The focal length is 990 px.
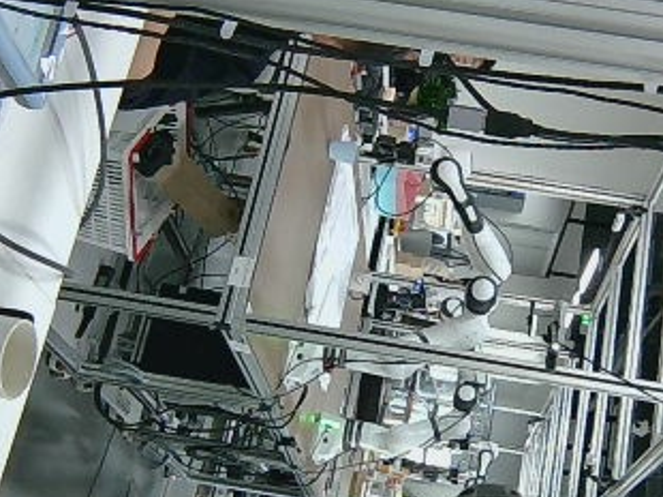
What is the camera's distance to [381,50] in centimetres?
80.5

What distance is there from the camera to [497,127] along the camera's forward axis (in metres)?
0.661

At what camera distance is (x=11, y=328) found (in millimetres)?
1033

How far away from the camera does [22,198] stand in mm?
1189

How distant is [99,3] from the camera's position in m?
0.682

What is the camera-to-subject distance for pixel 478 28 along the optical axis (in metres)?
0.637

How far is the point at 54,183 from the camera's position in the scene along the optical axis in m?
1.266

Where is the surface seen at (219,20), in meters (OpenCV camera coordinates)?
(-0.073, -0.148, 0.677)

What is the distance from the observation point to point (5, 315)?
108.8 cm

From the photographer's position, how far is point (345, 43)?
0.918 meters
